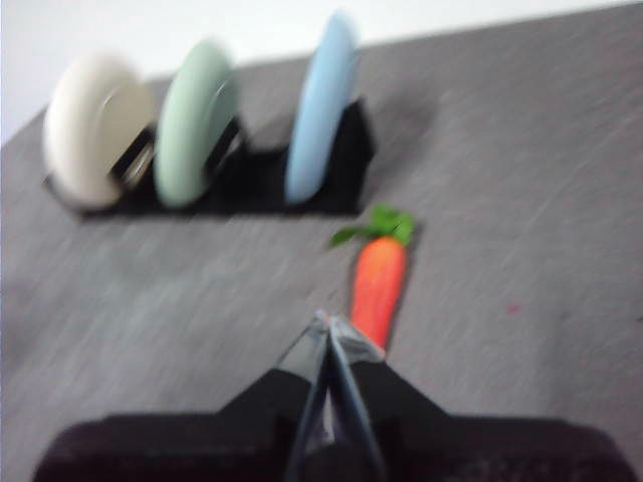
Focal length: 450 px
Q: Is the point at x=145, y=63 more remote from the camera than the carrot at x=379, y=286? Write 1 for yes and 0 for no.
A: 1
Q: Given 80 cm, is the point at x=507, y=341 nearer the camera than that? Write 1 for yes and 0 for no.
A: 1
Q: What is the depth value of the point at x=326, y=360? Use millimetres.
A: 110
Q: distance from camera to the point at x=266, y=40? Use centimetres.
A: 80.2
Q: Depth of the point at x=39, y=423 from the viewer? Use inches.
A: 16.4
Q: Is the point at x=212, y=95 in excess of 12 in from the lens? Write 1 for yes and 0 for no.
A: 1
